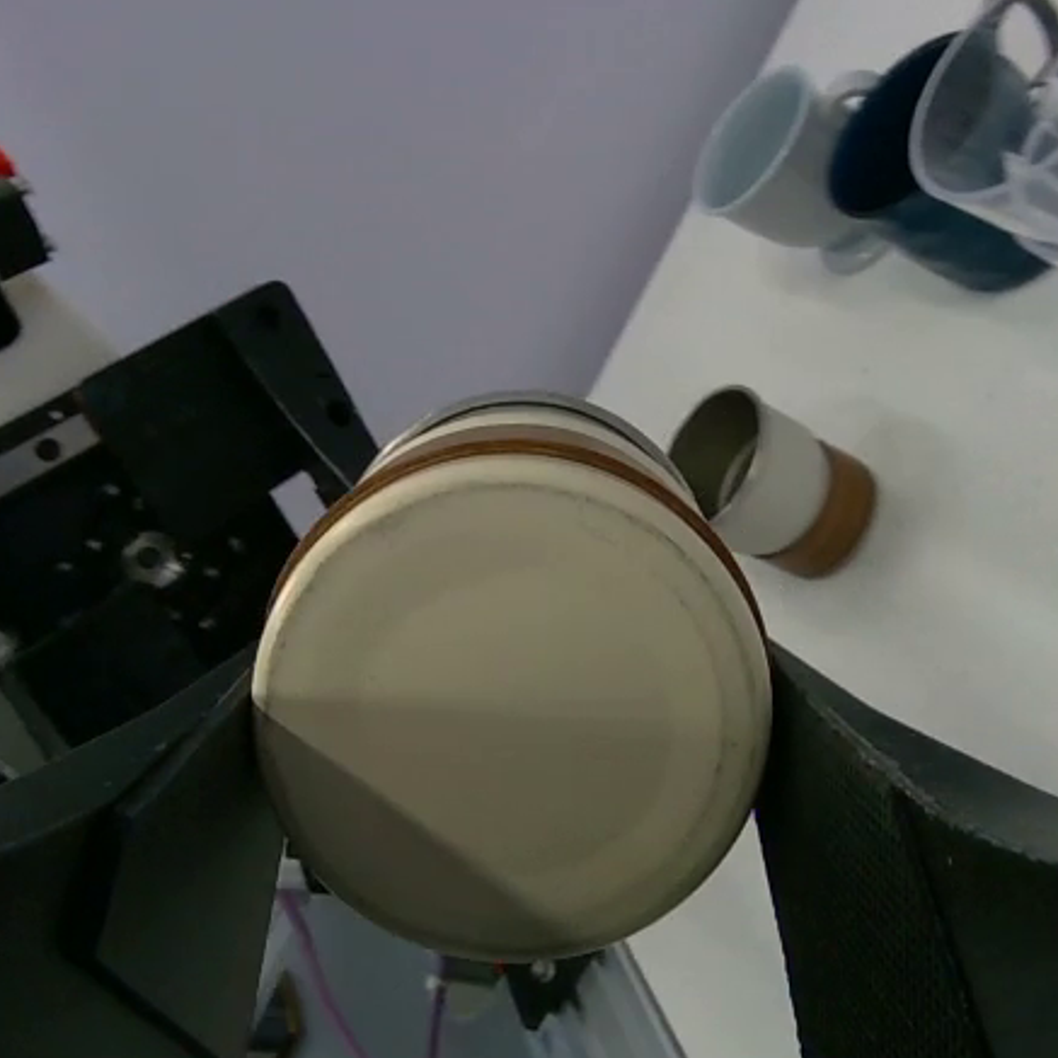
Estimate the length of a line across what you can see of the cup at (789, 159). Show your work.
Real span: about 9.0 cm
Opposite edges: (789, 69), (789, 245)
Apparent span = 245 - 69 = 176 px
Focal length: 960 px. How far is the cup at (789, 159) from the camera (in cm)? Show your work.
Distance from the camera = focal length * real span / apparent span = 960 * 9.0 / 176 = 49.1 cm
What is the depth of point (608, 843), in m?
0.116
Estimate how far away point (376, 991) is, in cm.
70.2
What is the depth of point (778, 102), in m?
0.509
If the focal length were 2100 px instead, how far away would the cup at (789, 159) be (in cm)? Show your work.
Distance from the camera = focal length * real span / apparent span = 2100 * 9.0 / 176 = 107.4 cm
